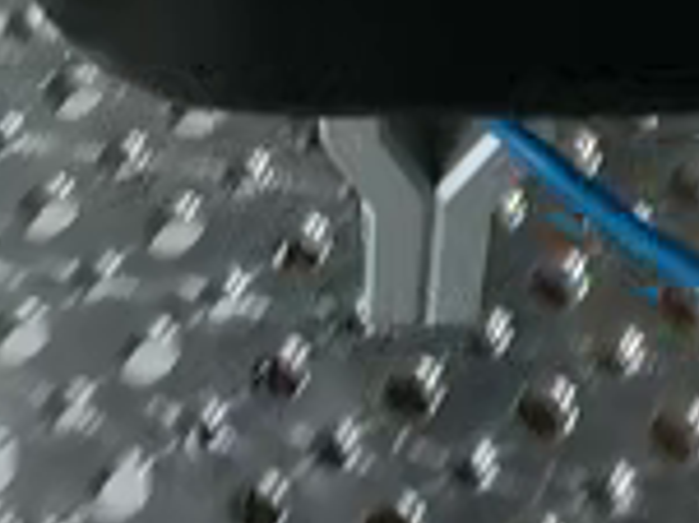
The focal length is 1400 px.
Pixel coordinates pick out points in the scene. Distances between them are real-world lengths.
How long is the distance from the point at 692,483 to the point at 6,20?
0.130 metres

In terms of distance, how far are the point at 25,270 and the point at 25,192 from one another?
0.013m

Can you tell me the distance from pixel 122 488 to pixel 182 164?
52mm

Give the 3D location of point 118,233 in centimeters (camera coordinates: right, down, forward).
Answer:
(-3.6, -0.4, 21.8)

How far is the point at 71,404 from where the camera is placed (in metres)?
0.209

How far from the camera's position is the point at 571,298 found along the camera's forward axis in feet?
0.712

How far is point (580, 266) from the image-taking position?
0.219 meters

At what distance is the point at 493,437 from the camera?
0.687 feet

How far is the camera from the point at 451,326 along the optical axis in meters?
0.214

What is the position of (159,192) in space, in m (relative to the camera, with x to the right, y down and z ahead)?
(-0.030, -0.011, 0.221)

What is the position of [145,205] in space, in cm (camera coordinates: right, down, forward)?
(-3.2, -0.9, 22.0)

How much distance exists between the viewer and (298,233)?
0.219m

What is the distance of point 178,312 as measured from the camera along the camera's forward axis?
21.4cm

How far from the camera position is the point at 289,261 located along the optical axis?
218mm

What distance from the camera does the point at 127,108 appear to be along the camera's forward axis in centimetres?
22.5

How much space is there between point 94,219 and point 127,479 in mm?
41

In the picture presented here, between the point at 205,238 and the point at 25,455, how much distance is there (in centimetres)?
4.3
